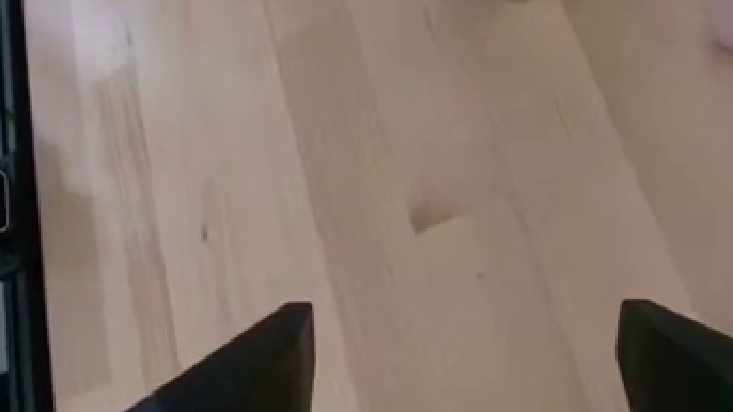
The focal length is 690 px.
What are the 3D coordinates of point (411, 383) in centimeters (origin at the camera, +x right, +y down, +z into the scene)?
(1.9, 7.4, 28.5)

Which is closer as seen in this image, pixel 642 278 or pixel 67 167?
pixel 642 278

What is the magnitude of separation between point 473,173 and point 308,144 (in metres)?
0.090

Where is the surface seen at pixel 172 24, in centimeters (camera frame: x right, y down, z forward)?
(-11.3, -10.6, 41.3)

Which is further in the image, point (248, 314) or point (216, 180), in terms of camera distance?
point (216, 180)

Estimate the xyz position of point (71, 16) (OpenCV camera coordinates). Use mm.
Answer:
(-192, -124, 464)

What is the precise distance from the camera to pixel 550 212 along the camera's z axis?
0.897 feet

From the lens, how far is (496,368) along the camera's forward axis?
0.269 m

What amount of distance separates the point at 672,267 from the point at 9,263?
370mm

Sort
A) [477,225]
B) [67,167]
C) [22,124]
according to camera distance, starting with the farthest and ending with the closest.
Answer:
[22,124] → [67,167] → [477,225]

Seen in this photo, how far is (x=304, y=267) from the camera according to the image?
12.80 inches

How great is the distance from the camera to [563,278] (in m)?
0.264

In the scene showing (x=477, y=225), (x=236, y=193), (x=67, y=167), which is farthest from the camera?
(x=67, y=167)

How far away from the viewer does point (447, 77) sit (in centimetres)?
31.2

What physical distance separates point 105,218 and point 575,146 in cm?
26.6

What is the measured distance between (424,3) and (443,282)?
0.442ft

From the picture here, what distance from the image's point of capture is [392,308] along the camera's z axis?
0.978 ft

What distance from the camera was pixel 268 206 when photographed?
13.57 inches

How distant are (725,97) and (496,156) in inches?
3.58

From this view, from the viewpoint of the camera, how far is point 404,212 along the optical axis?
30.6 centimetres

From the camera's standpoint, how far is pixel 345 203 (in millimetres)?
323

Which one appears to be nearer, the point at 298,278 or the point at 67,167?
the point at 298,278

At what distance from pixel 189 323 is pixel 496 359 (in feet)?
0.533
